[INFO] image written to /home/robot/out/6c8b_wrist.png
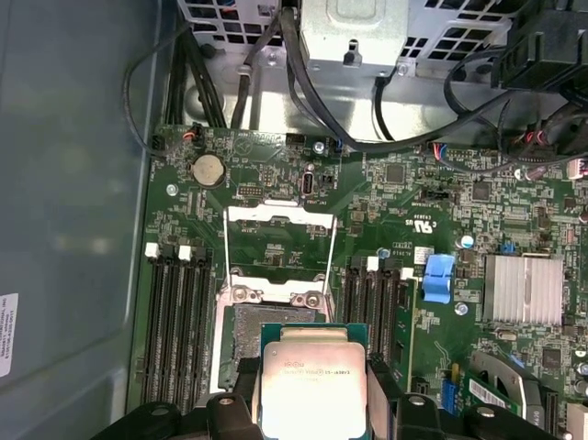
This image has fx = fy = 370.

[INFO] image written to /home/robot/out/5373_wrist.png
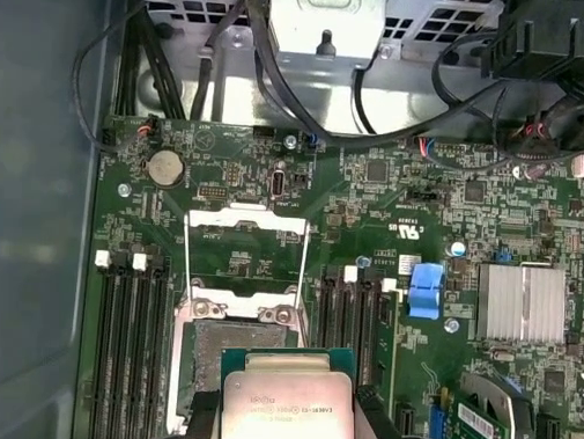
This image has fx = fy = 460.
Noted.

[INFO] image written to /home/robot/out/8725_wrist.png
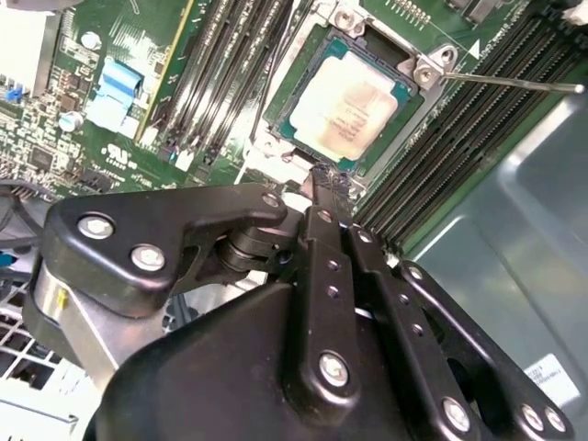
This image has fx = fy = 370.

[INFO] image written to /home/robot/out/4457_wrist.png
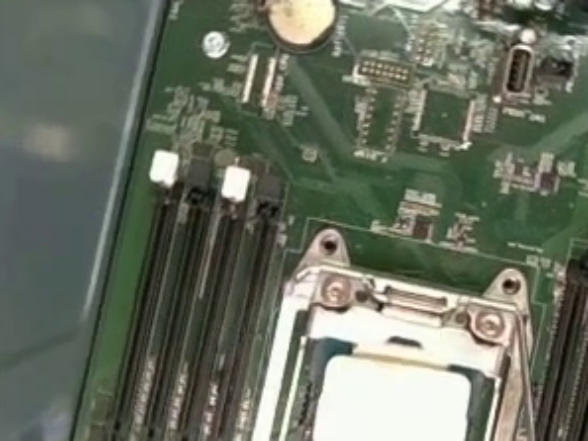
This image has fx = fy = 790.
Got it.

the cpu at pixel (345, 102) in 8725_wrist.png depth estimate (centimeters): 17.7
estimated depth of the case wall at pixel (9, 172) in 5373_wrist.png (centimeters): 17.3
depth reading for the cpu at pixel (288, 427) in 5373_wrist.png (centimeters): 14.7
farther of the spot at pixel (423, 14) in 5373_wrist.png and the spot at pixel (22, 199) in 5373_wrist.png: spot at pixel (423, 14) in 5373_wrist.png
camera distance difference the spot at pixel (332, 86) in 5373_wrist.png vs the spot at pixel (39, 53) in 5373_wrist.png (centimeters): 10.1
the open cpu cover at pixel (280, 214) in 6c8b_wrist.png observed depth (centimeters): 24.0
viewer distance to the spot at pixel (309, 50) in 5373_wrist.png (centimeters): 19.2
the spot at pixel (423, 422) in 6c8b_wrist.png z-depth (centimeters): 9.4
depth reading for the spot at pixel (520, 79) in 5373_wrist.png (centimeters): 23.2
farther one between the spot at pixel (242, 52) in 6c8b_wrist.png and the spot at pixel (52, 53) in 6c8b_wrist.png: spot at pixel (242, 52) in 6c8b_wrist.png
